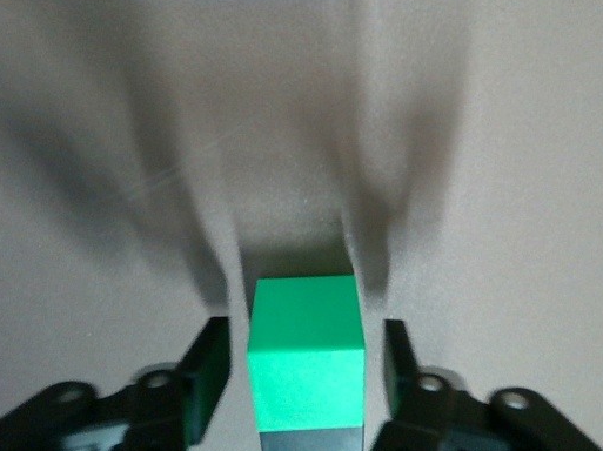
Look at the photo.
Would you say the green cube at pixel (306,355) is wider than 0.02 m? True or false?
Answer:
true
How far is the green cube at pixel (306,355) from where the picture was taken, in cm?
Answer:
About 12.0 cm from the camera.
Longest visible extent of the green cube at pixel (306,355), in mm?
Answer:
About 44 mm.
